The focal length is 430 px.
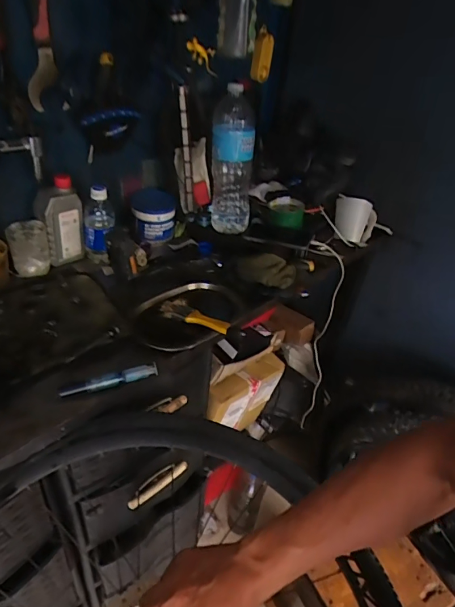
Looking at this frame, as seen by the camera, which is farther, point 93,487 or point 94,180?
point 94,180

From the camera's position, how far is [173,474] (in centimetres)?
89.7

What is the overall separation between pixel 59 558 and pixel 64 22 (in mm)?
916

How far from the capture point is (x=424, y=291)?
109.3 centimetres

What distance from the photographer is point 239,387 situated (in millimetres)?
1115

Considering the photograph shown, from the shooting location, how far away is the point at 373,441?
45.43 inches

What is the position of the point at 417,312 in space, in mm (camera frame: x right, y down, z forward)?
(498, 23, 1128)

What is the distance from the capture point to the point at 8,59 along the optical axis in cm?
69.1

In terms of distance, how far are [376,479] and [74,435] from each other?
417 mm

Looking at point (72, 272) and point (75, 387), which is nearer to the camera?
point (75, 387)

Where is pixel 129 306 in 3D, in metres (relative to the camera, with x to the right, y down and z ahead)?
(-0.189, 0.005, 0.827)

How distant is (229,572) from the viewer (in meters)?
0.432

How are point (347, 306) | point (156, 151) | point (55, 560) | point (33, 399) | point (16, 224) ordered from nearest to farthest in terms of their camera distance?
point (33, 399) < point (55, 560) < point (16, 224) < point (156, 151) < point (347, 306)

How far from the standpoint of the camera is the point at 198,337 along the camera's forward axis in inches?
30.24

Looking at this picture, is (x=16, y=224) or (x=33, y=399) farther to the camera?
(x=16, y=224)

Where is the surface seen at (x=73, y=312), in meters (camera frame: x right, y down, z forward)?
(-0.282, 0.017, 0.788)

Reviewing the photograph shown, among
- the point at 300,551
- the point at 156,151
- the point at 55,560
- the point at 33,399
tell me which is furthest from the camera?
the point at 156,151

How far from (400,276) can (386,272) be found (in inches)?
1.45

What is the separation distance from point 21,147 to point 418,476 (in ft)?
2.575

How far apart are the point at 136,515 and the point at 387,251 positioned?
84.9 cm

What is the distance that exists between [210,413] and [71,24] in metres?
0.834

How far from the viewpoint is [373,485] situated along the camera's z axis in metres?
0.417

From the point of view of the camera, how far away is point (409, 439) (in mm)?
415
